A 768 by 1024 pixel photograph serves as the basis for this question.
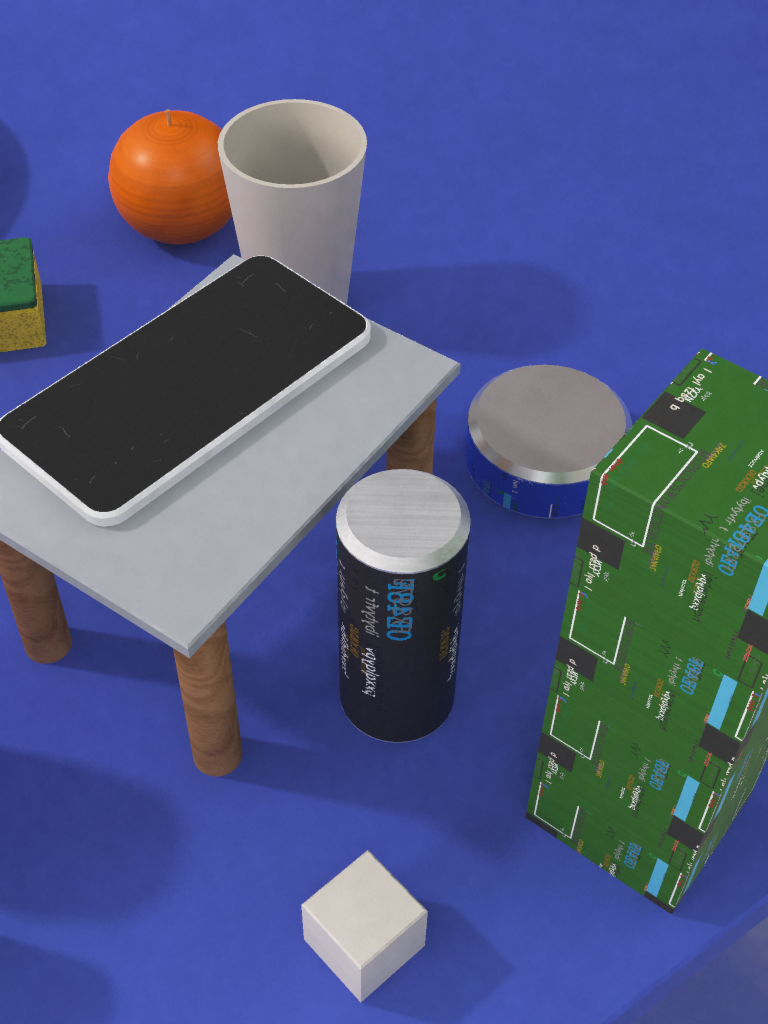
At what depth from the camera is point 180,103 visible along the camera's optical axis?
95.1 cm

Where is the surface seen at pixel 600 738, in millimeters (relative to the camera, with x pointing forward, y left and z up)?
(527, -82, -86)

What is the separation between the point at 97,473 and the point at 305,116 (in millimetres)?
290

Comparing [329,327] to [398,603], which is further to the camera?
[329,327]

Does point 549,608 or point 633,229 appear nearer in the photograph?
point 549,608

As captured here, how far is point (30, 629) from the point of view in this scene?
635mm

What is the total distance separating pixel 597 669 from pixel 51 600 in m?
0.261

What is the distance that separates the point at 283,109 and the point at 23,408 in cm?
26.3

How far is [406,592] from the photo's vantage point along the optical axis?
1.770 feet

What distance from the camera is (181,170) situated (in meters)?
0.799

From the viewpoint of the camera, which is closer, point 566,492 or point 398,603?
point 398,603

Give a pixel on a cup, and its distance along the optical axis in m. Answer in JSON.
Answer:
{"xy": [296, 212], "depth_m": 0.721}

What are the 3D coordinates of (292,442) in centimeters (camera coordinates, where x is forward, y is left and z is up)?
(58.9, 3.9, 2.9)

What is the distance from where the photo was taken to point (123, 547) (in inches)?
21.70

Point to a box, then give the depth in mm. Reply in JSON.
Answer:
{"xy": [664, 639], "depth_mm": 463}

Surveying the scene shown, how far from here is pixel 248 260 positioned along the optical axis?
25.66 inches

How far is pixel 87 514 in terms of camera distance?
55.4 centimetres

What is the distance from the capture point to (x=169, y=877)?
1.928ft
